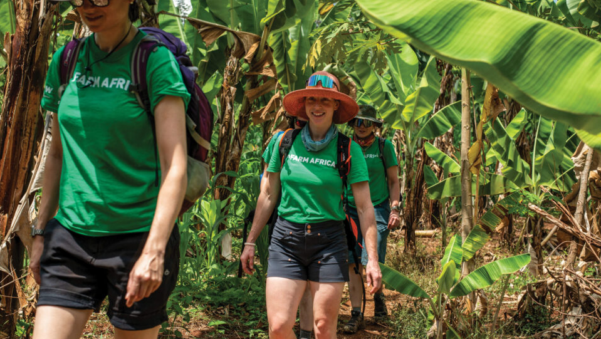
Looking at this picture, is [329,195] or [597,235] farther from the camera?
[597,235]

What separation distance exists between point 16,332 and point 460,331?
9.55 ft

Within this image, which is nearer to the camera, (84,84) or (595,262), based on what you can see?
(84,84)

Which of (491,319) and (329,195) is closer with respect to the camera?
(329,195)

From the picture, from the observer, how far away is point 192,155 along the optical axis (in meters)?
2.15

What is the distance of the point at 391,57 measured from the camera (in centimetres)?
786

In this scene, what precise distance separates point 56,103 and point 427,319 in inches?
116

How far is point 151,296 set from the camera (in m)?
2.02

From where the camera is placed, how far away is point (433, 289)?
19.0 feet

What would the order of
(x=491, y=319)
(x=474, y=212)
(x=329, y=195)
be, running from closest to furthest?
1. (x=329, y=195)
2. (x=474, y=212)
3. (x=491, y=319)

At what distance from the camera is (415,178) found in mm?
8018

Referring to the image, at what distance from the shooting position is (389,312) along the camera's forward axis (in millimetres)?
5734

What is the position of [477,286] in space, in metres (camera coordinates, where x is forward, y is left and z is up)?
(3.53, -1.10, -0.72)

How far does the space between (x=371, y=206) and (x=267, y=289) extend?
80cm

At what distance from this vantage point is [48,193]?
2.25m

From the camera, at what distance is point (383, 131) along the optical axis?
11.9 metres

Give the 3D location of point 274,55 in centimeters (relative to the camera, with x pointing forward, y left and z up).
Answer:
(711, 33, 143)

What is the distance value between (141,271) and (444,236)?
635cm

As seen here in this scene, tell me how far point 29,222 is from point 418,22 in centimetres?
260

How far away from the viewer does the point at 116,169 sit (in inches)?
79.3

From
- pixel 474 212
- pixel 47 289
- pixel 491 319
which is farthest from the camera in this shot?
pixel 491 319

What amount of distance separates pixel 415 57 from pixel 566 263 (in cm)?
406

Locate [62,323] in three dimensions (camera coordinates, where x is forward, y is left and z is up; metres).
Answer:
(1.96, 0.82, -0.53)
